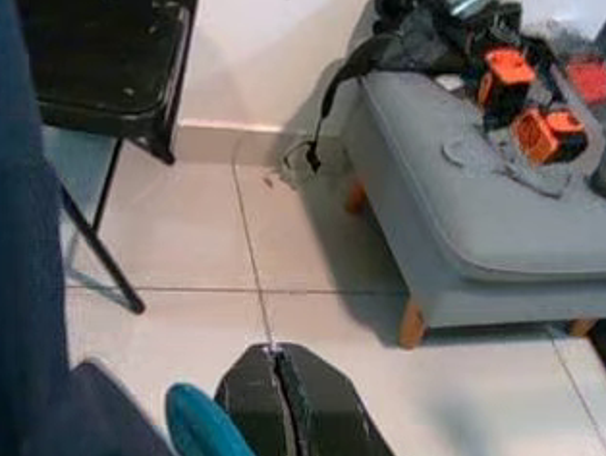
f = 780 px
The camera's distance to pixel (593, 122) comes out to 132 cm.
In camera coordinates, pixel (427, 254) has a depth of 120 cm.
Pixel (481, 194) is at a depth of 115 cm.
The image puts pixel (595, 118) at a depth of 133 cm.
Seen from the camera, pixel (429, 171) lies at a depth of 118 cm.
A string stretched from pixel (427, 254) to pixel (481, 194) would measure 12 cm.
